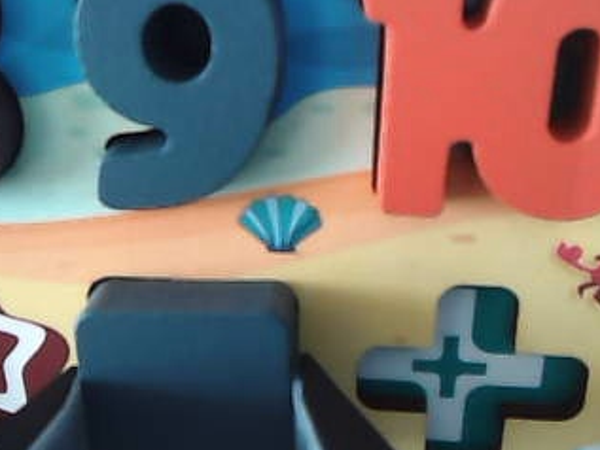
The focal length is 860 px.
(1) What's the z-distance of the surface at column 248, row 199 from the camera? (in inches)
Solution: around 5.1 in
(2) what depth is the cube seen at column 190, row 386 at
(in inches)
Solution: around 4.7 in
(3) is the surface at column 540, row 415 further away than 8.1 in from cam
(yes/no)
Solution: no
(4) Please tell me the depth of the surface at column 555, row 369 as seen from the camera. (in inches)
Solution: around 5.6 in
